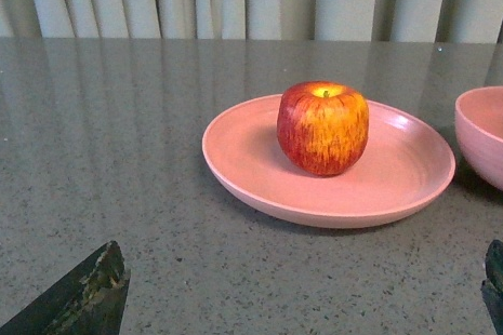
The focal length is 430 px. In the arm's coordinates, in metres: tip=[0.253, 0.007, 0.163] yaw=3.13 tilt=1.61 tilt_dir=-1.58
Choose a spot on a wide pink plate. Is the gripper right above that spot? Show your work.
Wide pink plate: at (399, 184)
Going straight down, the gripper lands: below the image
Offset right in the image ~ 0.103 m
Offset up in the image ~ 0.203 m
Image right, in the arm's axes = (cos(yaw), sin(yaw)) = (cos(3.13), sin(3.13)) = (-1.000, 0.012)
Image up, in the arm's axes = (-sin(yaw), cos(yaw)) = (-0.012, -1.000)
Move = offset right * image right + offset up * image up = 0.103 * (-1.000, 0.012) + 0.203 * (-0.012, -1.000) = (-0.105, -0.202) m
Goal = tip + move = (0.253, 0.007) + (-0.105, -0.202) = (0.148, -0.195) m
Length of the move = sqrt((-0.105)**2 + (-0.202)**2) = 0.228 m
Lined up (within 0.02 m)? 0.228 >= 0.02, so no
